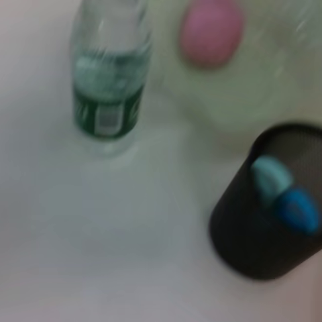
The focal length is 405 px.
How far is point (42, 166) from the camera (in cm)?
37.1
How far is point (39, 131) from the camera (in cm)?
38.9
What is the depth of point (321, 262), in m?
0.351
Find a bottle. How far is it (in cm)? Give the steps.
Pixel: (108, 74)
Edge pixels: (71, 71), (147, 71)
Size in pixels = 147 - 71 = 76 px
Real size ~ 5.7 cm
Distance from the camera = focal length * real size / size in pixels = 405 * 5.7 / 76 = 30.4 cm
